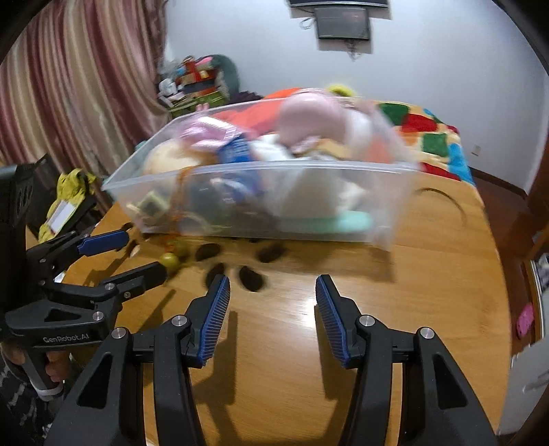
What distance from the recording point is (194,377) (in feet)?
0.357

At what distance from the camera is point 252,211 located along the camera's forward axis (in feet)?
0.506

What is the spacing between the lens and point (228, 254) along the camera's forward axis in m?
0.175

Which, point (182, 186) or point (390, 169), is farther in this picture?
point (182, 186)

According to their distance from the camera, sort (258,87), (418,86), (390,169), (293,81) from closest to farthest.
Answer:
(390,169)
(418,86)
(293,81)
(258,87)

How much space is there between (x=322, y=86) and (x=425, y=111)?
104.0 centimetres

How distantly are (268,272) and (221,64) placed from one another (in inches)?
77.26

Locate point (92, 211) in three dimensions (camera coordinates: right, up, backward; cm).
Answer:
(-137.6, 12.4, -121.1)

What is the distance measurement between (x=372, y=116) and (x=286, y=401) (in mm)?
231

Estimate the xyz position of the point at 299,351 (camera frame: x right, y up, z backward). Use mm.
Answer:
(18, -77, -115)

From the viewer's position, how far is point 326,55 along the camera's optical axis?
3.869 feet

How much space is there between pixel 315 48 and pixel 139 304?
1826 mm

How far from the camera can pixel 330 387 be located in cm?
9.6

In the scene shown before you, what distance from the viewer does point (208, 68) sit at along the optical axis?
136.4cm

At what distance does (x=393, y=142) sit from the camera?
117 millimetres

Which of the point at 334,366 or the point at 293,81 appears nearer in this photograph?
the point at 334,366

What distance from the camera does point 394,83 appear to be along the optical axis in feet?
3.684
